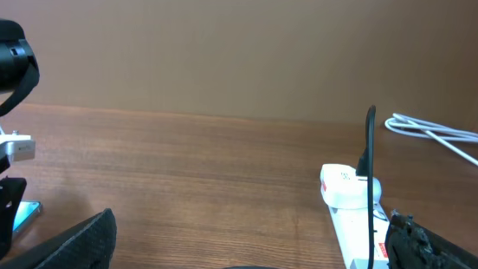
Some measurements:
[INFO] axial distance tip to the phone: 18.2 cm
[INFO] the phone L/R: left
